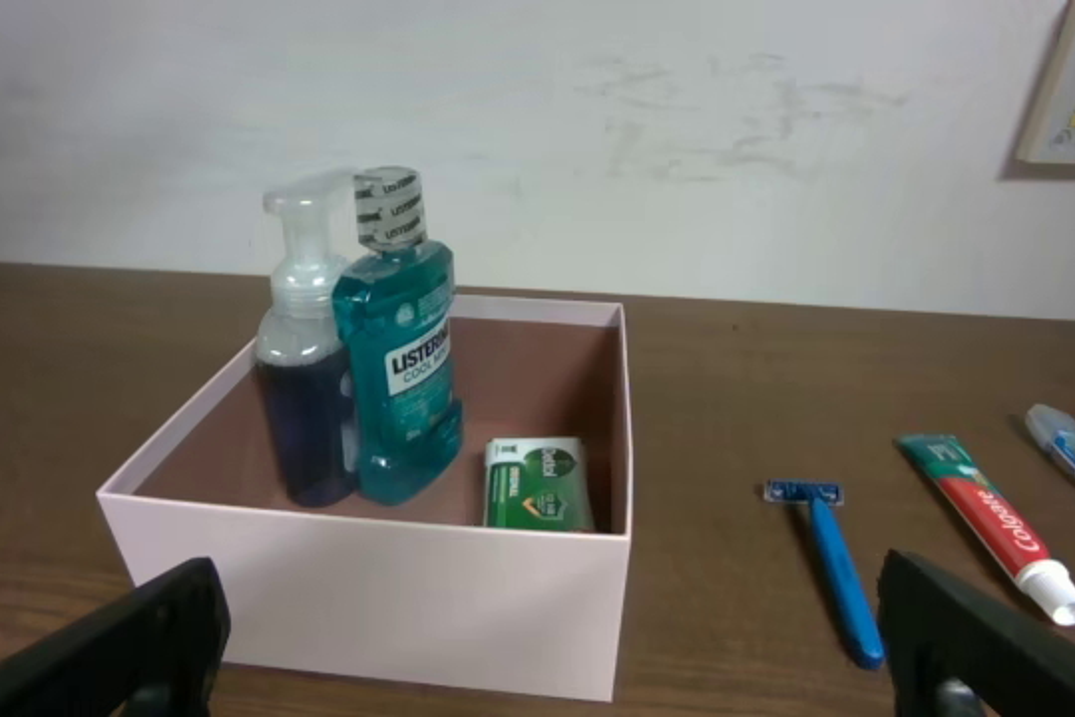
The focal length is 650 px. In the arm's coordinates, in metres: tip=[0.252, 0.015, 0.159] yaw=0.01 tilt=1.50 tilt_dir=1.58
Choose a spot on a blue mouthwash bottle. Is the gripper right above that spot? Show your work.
Blue mouthwash bottle: pixel (393, 295)
Where the gripper would land: below the image
Offset right in the image ≈ -0.066 m
Offset up in the image ≈ 0.210 m
Image right, in the arm's axes = (cos(yaw), sin(yaw)) = (cos(0.01), sin(0.01)) = (1.000, 0.010)
Image up, in the arm's axes = (-sin(yaw), cos(yaw)) = (-0.010, 1.000)
Move = offset right * image right + offset up * image up = -0.066 * (1.000, 0.010) + 0.210 * (-0.010, 1.000) = (-0.068, 0.209) m
Target = tip + move = (0.252, 0.015) + (-0.068, 0.209) = (0.184, 0.224) m
Distance to move = sqrt((-0.068)^2 + 0.209^2) = 0.220 m
Lined up (within 0.02 m)? 0.220 >= 0.02, so no
